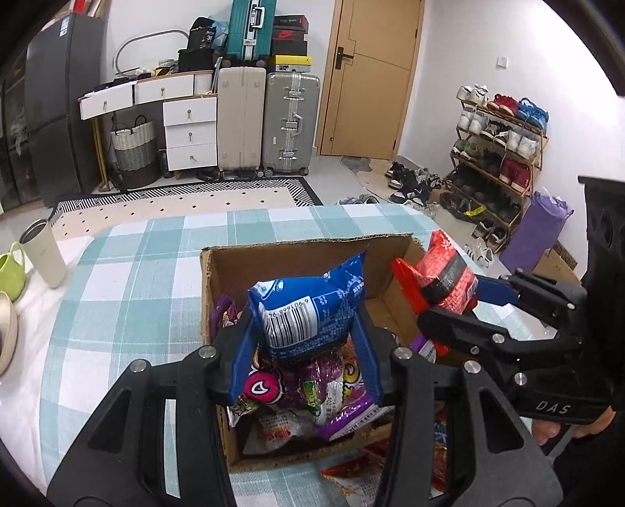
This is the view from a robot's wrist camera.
farther item, the spot at pixel column 404, row 175 vs the spot at pixel column 265, row 85: spot at pixel column 404, row 175
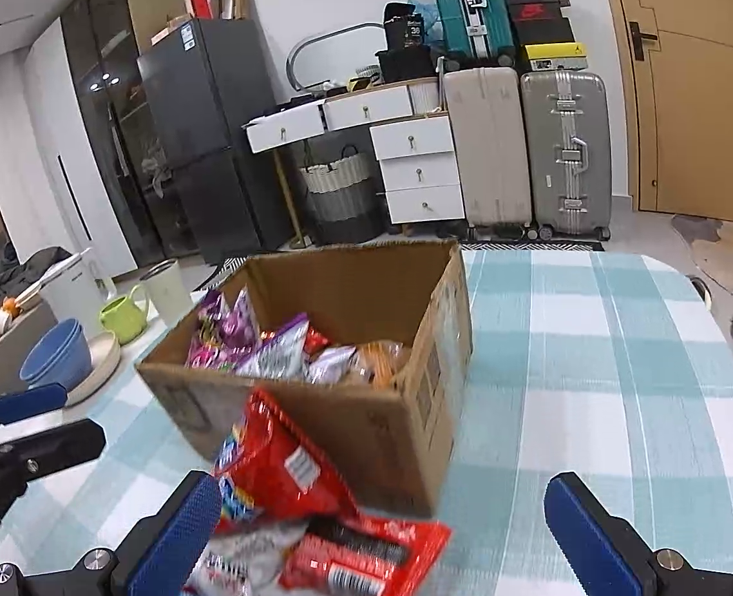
farther item, the spot at pixel column 377, row 476 vs the spot at pixel column 596, row 586: spot at pixel column 377, row 476
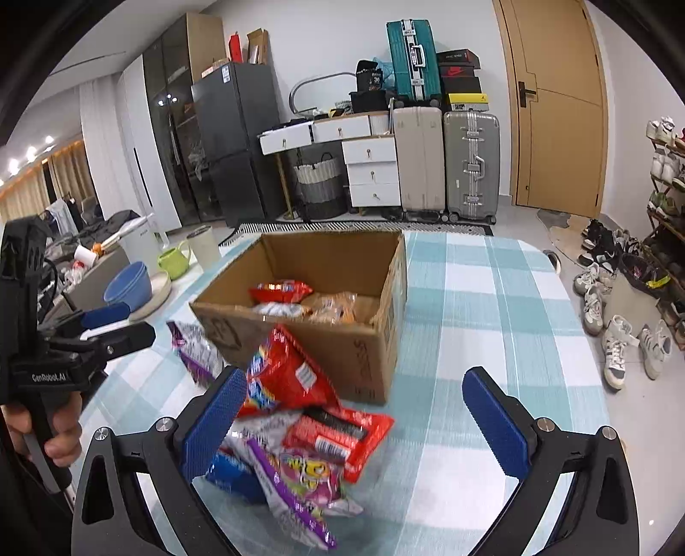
farther item, the spot at pixel column 463, row 309 vs the spot at pixel column 510, row 104: spot at pixel column 510, row 104
